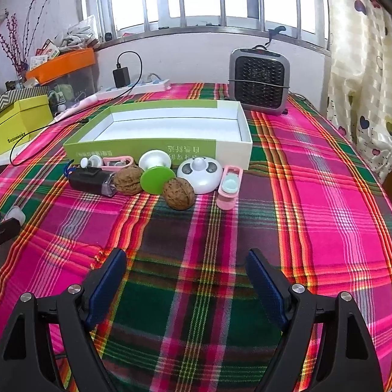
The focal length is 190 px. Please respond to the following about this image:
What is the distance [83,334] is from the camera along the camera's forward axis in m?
0.041

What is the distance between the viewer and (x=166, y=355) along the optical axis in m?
0.082

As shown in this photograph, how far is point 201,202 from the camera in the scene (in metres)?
0.171

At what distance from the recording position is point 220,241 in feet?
0.466

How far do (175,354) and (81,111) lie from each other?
22.57 inches

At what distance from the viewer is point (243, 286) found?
11.5cm

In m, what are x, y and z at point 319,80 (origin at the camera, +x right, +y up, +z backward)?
(0.478, 0.443, -0.490)

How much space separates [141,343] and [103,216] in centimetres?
11.9

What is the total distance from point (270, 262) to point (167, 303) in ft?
0.264

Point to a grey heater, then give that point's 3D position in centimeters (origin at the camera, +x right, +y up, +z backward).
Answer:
(258, 80), at (11.7, 21.4, -28.2)

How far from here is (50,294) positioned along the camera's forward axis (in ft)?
0.333

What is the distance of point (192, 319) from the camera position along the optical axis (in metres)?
0.100

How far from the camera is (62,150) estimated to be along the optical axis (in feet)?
0.868

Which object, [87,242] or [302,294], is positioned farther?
[87,242]

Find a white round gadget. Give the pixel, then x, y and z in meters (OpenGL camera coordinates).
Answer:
(200, 175), at (0.005, 0.020, -0.173)

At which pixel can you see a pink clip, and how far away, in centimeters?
(229, 187), 15.4 centimeters

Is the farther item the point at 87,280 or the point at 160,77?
the point at 160,77

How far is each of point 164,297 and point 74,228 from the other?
4.37 inches

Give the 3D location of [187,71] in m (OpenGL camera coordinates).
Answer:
(-0.024, 0.457, -0.572)

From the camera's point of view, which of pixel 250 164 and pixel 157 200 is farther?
pixel 250 164
